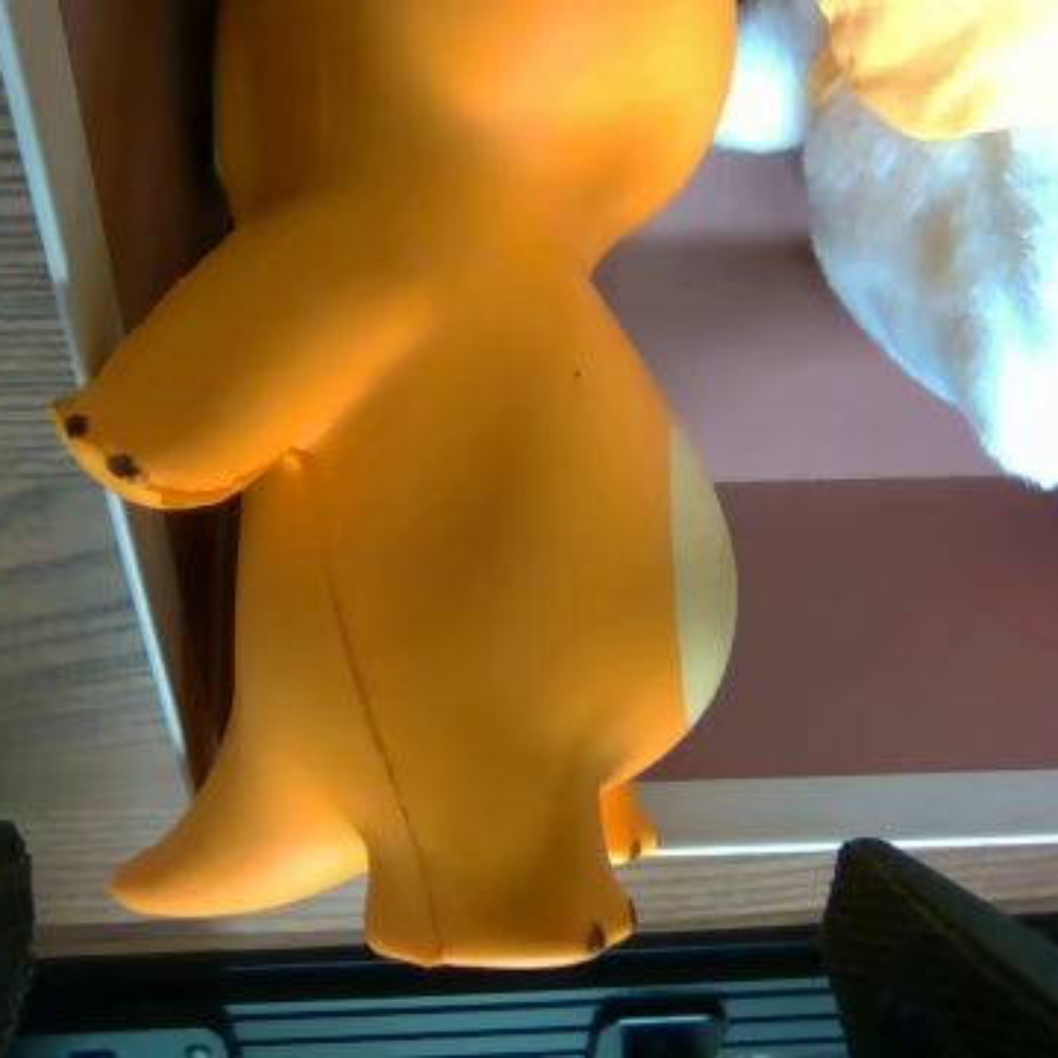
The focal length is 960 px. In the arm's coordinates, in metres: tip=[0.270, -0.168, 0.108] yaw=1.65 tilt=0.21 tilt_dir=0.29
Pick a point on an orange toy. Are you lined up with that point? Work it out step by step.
Orange toy: pixel (383, 371)
Going straight down, the gripper lands at: (425, 869)
Error right in the picture ≈ -0.004 m
Error up in the picture ≈ 0.039 m
Picture right, in the arm's axes = (cos(yaw), sin(yaw)) = (cos(1.65), sin(1.65)) = (-0.079, 0.997)
Picture up, in the arm's axes = (-sin(yaw), cos(yaw)) = (-0.997, -0.079)
Move = error right × picture right + error up × picture up = -0.004 × (-0.079, 0.997) + 0.039 × (-0.997, -0.079) = (-0.039, -0.007) m
New position = tip + move = (0.270, -0.168) + (-0.039, -0.007) = (0.231, -0.175) m
Distance to move = √((-0.039)² + (-0.007)²) = 0.040 m
Lined up (within 0.02 m)? 0.040 ≥ 0.02, so no
